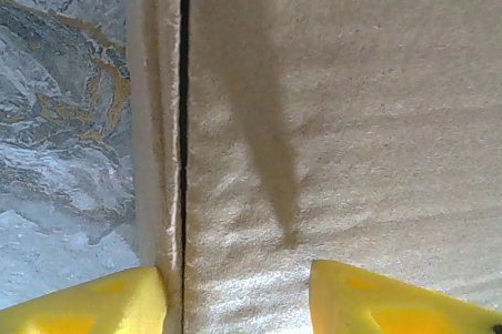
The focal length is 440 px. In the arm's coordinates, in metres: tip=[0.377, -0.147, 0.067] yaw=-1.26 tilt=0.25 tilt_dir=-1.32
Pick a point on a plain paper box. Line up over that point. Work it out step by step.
Plain paper box: pixel (381, 76)
Going straight down, the gripper lands at: (197, 182)
Error right in the image ~ 0.058 m
Error up in the image ~ 0.026 m
Image right, in the arm's axes = (cos(yaw), sin(yaw)) = (cos(-1.26), sin(-1.26)) = (0.306, -0.952)
Image up, in the arm's axes = (-sin(yaw), cos(yaw)) = (0.952, 0.306)
Move = error right * image right + error up * image up = 0.058 * (0.306, -0.952) + 0.026 * (0.952, 0.306) = (0.042, -0.047) m
Target = tip + move = (0.377, -0.147) + (0.042, -0.047) = (0.419, -0.194) m
Distance to move = sqrt(0.042**2 + (-0.047)**2) = 0.063 m
Already lined up (within 0.02 m)? 0.063 >= 0.02, so no
